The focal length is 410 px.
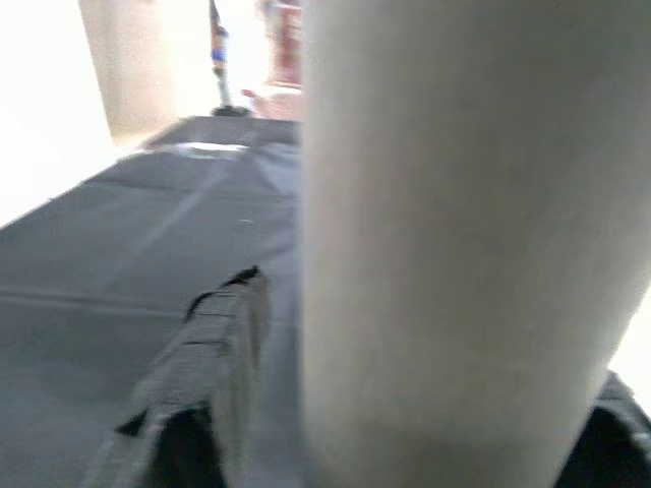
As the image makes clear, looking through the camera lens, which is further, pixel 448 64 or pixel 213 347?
pixel 213 347

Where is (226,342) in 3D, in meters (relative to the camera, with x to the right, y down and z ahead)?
(-0.016, 0.016, 0.066)

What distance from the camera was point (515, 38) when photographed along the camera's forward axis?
34 mm

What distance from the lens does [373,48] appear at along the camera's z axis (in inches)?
1.48

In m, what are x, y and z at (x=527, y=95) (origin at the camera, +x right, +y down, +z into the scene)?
(0.017, -0.012, 0.035)

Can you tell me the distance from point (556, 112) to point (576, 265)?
0.02 m

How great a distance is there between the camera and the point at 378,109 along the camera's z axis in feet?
0.13

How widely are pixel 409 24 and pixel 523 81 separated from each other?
0.01 meters

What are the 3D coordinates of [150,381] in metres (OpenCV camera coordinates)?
(-0.026, 0.021, 0.061)

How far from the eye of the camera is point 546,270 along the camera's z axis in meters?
0.04

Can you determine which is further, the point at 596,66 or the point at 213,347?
the point at 213,347

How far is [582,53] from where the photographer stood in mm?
34

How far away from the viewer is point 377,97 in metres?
0.04

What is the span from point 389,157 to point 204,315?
0.05 meters

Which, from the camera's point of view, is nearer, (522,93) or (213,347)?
(522,93)

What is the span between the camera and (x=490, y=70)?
0.04m

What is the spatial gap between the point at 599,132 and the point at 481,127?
0.01 m

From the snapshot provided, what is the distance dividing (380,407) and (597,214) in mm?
34

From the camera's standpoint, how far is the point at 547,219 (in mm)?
40

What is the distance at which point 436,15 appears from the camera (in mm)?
34
